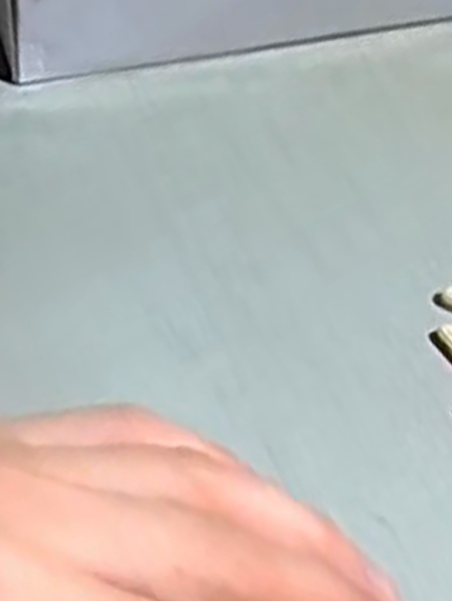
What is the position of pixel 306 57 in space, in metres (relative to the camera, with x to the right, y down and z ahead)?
(0.029, -0.087, 0.389)

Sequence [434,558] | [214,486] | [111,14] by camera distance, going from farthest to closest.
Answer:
1. [111,14]
2. [434,558]
3. [214,486]

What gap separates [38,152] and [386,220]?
111mm

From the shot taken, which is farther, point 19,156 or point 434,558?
point 19,156

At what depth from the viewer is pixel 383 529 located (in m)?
0.280

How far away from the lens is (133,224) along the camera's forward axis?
12.89 inches

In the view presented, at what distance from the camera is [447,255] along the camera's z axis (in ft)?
1.107

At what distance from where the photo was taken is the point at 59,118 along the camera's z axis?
35.5 centimetres

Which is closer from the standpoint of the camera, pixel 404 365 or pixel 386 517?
pixel 386 517

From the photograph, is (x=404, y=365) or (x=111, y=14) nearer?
(x=404, y=365)

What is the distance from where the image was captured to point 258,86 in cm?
37.6

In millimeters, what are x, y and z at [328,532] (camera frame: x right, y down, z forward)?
(23, 51, 253)

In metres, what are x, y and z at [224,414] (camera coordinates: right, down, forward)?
(0.000, 0.030, 0.293)

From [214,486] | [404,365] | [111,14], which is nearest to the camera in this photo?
[214,486]

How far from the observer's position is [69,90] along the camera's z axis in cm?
36.5

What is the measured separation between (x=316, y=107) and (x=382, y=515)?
0.497ft

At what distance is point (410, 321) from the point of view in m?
0.321

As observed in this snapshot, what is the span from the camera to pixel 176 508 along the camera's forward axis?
233 mm

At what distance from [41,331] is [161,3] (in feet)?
0.386

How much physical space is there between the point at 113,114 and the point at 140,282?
0.071 m

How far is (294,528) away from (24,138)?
16.4cm

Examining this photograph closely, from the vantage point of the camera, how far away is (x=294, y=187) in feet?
1.132
